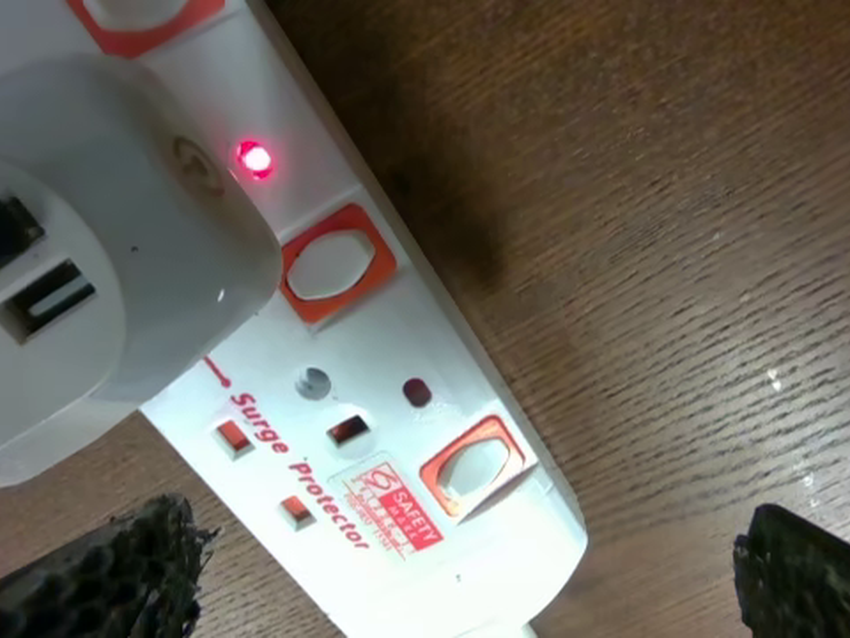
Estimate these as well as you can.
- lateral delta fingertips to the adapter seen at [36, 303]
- 5.8 cm left
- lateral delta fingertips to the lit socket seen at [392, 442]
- 1.8 cm left
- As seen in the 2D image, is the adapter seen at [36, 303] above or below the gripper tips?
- above
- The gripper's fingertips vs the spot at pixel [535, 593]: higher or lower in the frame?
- higher
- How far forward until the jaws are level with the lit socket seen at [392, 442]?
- 2.9 cm
